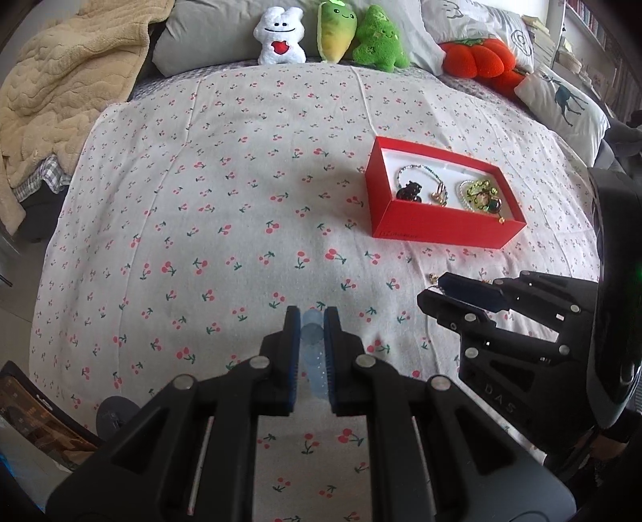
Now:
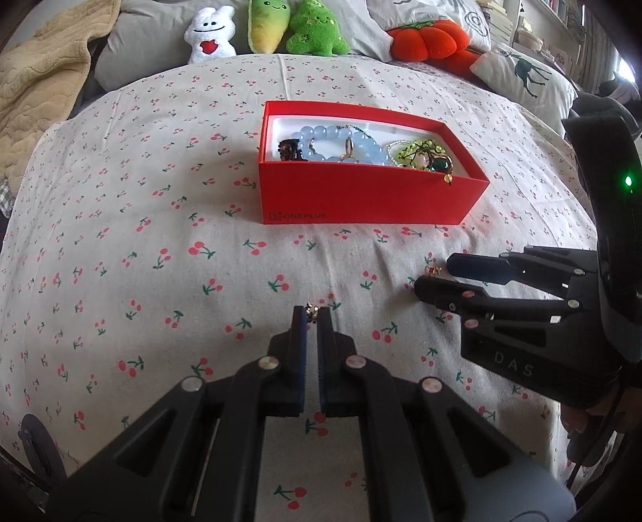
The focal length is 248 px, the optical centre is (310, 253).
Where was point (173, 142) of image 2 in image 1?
[277, 149]
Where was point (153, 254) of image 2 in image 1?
[291, 255]
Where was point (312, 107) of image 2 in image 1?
[409, 146]
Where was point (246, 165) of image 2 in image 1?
[351, 184]
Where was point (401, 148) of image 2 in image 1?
[468, 187]
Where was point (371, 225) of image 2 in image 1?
[444, 245]
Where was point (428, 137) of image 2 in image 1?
[486, 177]
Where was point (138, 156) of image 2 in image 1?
[240, 156]
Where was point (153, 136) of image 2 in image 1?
[252, 139]
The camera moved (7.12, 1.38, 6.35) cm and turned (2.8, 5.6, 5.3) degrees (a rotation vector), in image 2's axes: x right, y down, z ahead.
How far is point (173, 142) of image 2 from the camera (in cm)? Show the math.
Same point in image 1: (277, 149)
Lens distortion: too large to triangulate
Depth ≈ 22.6 cm
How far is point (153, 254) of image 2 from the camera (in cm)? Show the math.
Same point in image 1: (291, 255)
Lens distortion: too large to triangulate
Depth ≈ 14.6 cm
